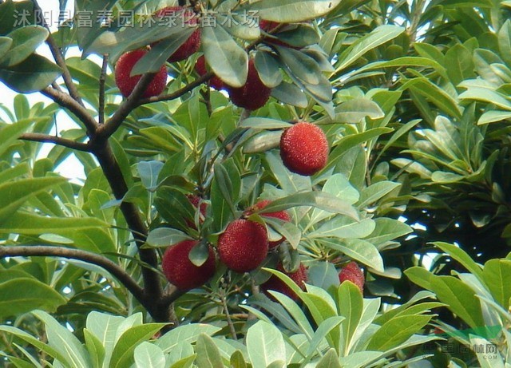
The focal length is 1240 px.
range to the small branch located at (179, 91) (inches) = 25.9
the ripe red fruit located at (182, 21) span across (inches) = 1.0
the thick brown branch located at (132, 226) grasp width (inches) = 0.4
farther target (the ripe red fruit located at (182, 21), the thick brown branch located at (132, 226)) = thick brown branch
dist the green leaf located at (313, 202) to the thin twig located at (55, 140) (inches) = 5.7
